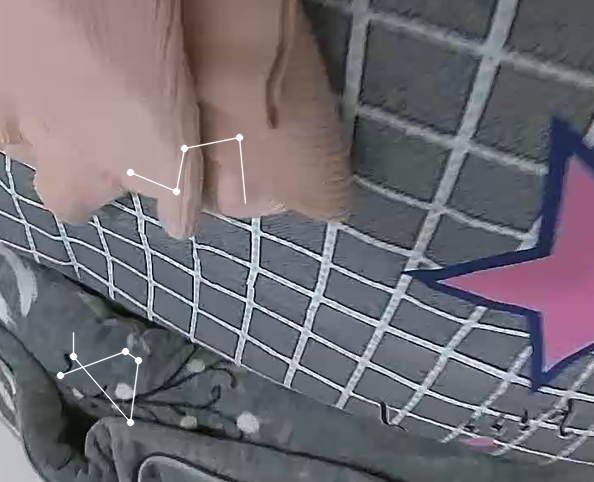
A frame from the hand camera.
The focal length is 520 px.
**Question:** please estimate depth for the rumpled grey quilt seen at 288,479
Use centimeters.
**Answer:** 40.7

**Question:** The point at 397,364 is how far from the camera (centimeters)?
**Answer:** 31.5

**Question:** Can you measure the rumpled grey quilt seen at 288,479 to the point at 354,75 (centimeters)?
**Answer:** 35.6

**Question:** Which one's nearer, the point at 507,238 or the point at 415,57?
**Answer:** point at 415,57

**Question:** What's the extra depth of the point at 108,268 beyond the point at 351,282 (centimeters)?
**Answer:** 13.0

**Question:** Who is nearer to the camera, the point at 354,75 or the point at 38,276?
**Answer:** point at 354,75

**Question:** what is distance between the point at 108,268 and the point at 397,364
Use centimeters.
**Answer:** 24.2

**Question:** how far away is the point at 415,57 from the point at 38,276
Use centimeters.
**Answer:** 42.4

